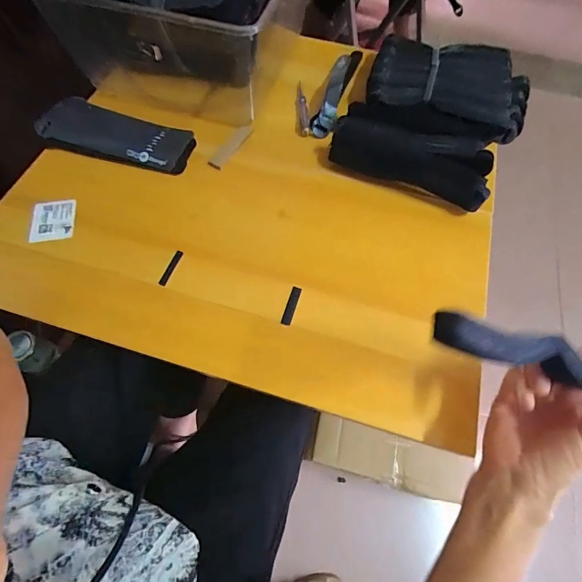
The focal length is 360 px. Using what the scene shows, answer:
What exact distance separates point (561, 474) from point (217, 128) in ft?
1.775

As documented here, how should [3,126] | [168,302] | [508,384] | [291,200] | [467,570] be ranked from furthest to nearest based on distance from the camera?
[3,126], [291,200], [168,302], [508,384], [467,570]

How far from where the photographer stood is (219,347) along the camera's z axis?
0.375 m

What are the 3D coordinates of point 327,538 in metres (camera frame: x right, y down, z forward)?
(0.073, 0.498, 0.722)

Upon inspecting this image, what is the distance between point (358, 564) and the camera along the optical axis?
0.692m

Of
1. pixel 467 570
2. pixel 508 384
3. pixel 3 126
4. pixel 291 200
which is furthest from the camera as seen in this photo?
pixel 3 126

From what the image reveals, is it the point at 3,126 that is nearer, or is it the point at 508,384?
the point at 508,384

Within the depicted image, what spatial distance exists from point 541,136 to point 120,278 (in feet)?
3.485

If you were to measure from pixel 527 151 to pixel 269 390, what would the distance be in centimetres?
101.4

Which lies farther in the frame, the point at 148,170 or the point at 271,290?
the point at 148,170

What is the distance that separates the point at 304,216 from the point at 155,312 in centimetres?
20.7

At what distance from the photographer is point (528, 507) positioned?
0.838 feet

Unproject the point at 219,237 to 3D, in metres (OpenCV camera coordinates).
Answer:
(-0.086, -0.064, 0.430)

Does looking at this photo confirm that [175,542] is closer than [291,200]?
Yes

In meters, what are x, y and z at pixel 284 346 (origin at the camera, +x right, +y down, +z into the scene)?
(-0.007, 0.058, 0.374)

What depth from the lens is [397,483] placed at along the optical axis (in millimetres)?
609

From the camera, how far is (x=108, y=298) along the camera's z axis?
0.393m

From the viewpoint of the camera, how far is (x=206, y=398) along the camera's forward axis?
0.588 metres

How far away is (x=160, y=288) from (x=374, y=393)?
0.841 feet

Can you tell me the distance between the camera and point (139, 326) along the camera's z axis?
381mm

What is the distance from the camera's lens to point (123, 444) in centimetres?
52.5

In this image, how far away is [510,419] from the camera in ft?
0.963

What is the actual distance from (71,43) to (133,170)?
17.5 centimetres
